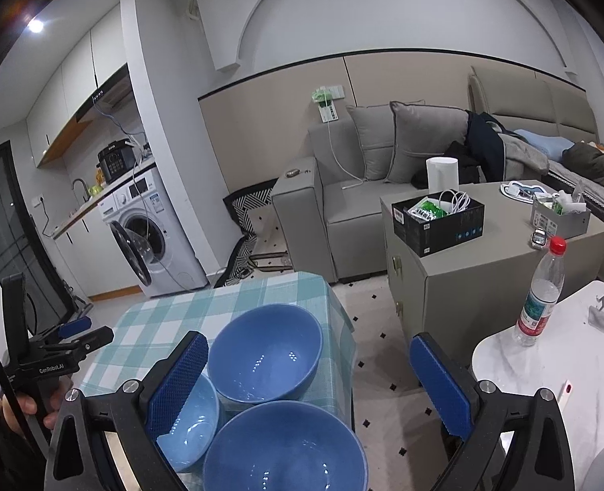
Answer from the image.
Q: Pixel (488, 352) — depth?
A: 331 millimetres
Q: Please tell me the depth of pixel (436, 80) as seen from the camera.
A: 1228 millimetres
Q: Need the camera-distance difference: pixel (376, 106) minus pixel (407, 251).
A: 686 millimetres
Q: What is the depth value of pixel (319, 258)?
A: 1114 millimetres
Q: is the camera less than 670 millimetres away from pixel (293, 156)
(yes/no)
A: no
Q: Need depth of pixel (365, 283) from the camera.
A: 1141 millimetres
